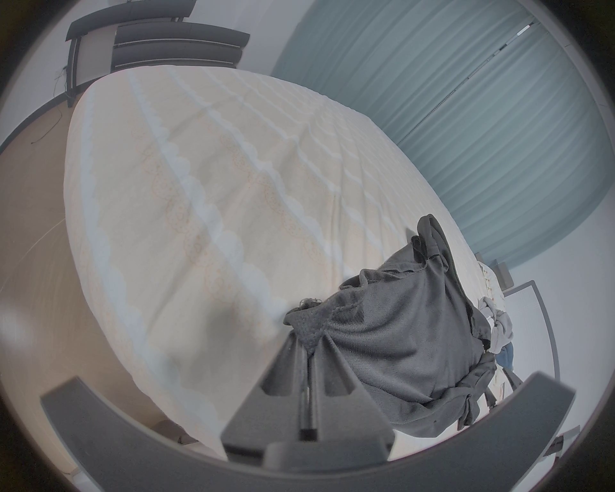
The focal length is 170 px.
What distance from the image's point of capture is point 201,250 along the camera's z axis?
94 millimetres

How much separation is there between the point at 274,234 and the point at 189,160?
0.099m

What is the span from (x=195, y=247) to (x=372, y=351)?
15.5 cm

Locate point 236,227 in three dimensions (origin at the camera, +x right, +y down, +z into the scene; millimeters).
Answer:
(-50, -13, 114)

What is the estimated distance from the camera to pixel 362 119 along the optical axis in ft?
2.401

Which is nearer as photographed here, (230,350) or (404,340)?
(230,350)

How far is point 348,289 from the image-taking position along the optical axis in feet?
0.415

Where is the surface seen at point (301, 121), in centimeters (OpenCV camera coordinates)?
(-1.0, -22.9, 26.3)

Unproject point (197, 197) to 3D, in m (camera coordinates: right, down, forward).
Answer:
(-0.080, -0.035, 0.106)

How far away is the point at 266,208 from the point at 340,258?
0.081m

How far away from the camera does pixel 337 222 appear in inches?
6.94

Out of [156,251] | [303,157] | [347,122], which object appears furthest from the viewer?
[347,122]

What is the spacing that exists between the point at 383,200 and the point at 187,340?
1.039 feet

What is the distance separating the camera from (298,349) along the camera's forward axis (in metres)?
0.068

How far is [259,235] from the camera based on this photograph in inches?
4.77

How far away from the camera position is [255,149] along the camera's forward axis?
0.533 ft

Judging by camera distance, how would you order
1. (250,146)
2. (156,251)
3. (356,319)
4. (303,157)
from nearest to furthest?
(156,251), (356,319), (250,146), (303,157)

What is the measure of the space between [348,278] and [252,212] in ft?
0.332

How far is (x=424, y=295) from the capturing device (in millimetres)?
201

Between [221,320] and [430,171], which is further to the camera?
[430,171]

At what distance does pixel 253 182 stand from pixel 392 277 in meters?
0.177

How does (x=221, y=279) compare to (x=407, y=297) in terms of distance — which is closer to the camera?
(x=221, y=279)

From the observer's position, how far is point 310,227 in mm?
153
